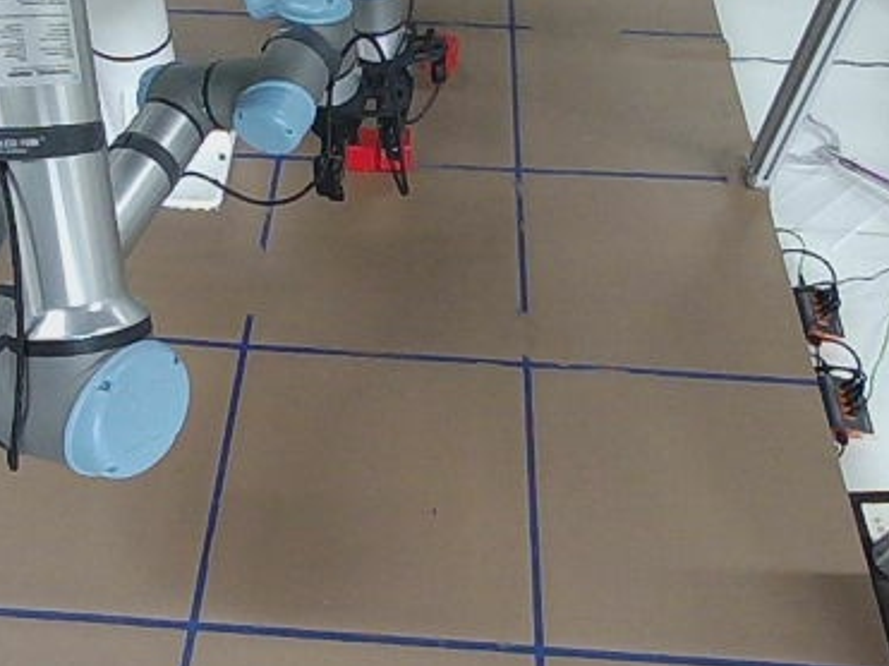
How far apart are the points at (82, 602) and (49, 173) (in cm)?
57.2
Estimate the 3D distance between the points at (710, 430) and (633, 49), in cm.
83.4
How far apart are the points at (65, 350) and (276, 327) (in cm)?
60.1
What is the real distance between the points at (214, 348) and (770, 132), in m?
0.911
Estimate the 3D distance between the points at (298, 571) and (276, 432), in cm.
19.8
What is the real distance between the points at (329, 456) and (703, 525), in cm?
47.5
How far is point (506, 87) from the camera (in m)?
1.586
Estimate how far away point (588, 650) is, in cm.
100.7
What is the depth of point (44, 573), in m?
1.061
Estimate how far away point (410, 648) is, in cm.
100.6
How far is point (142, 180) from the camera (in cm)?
90.4
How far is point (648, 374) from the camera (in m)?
1.229
